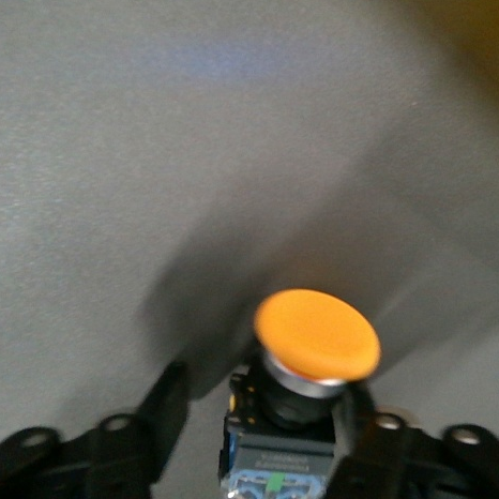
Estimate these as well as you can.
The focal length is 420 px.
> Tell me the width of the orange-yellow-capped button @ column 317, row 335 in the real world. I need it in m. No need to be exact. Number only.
0.04
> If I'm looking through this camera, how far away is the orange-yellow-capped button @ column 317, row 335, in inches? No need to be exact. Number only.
5
